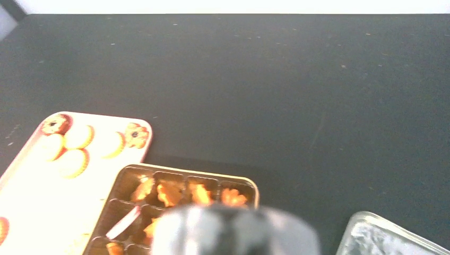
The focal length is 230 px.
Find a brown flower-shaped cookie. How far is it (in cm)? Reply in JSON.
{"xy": [136, 133], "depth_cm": 37.1}
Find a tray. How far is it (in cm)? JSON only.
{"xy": [52, 204], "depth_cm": 33.2}
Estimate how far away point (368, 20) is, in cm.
47.2
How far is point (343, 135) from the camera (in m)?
0.339
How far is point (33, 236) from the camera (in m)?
0.311
